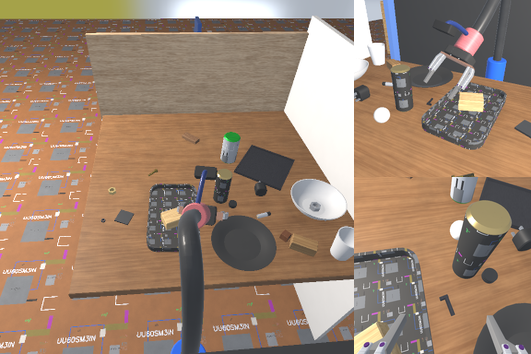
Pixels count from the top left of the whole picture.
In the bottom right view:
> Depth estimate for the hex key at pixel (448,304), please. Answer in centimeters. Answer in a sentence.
From the viewpoint of this photo, the hex key at pixel (448,304) is 20.5 cm away.
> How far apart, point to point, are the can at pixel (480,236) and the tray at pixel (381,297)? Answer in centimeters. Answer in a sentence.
The distance of the can at pixel (480,236) from the tray at pixel (381,297) is about 18.5 cm.
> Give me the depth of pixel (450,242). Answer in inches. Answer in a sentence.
Relative to the camera, pixel (450,242) sits at a depth of 10.8 in.
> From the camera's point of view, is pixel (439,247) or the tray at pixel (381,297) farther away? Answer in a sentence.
Between the tray at pixel (381,297) and pixel (439,247), the greater distance from the camera belongs to pixel (439,247).
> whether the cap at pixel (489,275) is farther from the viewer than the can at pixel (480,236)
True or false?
True
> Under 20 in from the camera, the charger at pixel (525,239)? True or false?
True
